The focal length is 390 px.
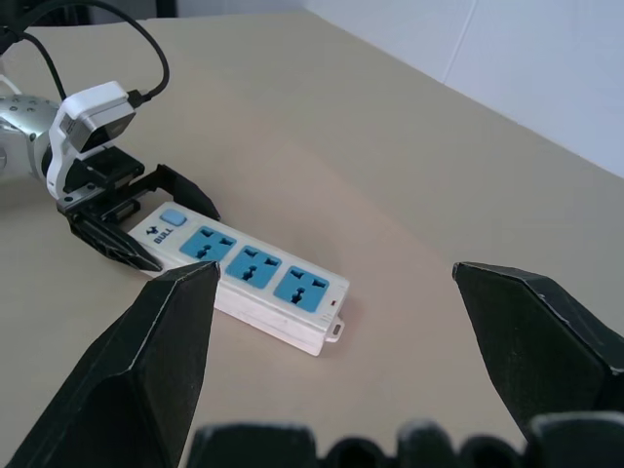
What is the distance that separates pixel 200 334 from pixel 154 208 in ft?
1.031

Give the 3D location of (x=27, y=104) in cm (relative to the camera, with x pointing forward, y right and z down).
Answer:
(31.6, -23.1, -10.5)

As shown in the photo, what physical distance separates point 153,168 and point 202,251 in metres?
0.161

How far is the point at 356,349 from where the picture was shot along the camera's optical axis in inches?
11.92

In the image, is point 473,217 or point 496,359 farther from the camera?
point 473,217

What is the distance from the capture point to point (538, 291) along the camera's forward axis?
0.072 metres

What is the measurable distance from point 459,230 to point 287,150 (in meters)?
0.227

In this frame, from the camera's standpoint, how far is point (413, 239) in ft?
1.342

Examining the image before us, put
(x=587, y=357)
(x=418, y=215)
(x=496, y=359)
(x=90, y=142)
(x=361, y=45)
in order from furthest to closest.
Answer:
(x=361, y=45), (x=418, y=215), (x=90, y=142), (x=496, y=359), (x=587, y=357)

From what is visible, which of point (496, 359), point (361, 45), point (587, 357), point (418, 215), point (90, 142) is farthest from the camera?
point (361, 45)

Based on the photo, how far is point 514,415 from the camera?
0.257 feet

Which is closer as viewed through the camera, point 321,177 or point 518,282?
point 518,282

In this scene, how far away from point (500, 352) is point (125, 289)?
0.292 m

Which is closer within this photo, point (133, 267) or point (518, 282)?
point (518, 282)

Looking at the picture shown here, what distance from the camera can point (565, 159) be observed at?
2.017 ft

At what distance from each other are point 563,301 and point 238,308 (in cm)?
25.1

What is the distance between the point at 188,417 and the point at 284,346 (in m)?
0.222

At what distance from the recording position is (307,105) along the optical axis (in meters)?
0.584

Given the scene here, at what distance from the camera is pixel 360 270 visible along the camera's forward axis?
36.4 cm

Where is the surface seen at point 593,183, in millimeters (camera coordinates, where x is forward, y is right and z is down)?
(571, 428, -72)

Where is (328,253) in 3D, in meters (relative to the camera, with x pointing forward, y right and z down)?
(0.371, 0.020, 0.021)

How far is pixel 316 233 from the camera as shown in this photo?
15.33 inches

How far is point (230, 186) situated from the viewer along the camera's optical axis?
0.418 m
